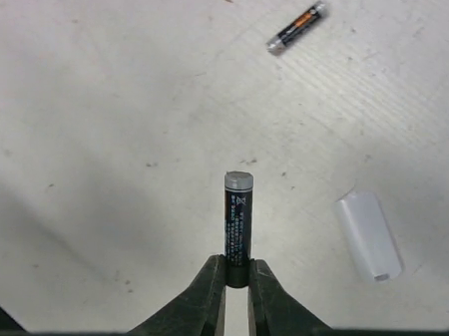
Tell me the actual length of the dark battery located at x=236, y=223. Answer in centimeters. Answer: 4.3 cm
